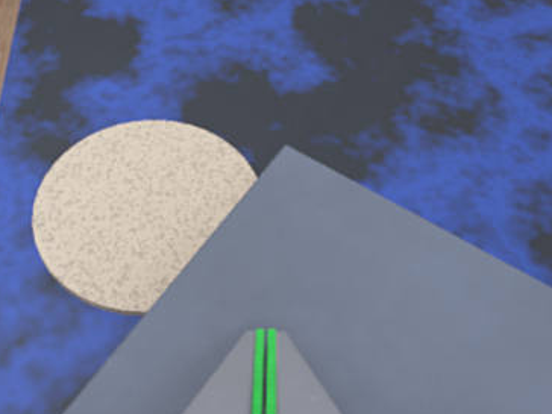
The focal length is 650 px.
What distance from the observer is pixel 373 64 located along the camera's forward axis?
32.6cm

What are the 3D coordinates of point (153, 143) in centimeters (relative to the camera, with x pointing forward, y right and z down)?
(27.9, -5.3, -2.8)

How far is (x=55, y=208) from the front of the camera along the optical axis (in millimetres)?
255

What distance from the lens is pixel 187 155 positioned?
0.277 metres

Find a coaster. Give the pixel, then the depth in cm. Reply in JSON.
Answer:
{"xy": [134, 210], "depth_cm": 25.9}

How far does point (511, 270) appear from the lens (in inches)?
6.94

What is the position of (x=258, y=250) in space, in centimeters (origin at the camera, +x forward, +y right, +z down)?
(17.2, -0.5, 1.1)

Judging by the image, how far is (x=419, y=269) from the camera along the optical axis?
174 mm

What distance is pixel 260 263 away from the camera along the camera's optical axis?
0.170 m

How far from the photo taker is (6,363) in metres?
0.224

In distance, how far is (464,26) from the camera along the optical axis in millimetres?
350
